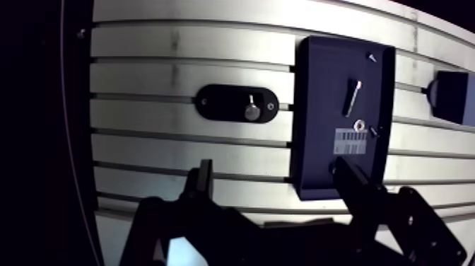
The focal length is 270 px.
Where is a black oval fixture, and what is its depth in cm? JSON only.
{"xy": [237, 103], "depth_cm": 33.2}
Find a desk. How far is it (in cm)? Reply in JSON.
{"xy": [155, 78], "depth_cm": 33.6}
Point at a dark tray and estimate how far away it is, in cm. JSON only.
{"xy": [319, 106], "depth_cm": 33.5}
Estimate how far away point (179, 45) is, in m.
0.326
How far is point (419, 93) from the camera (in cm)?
33.4
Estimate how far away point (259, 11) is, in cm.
31.5
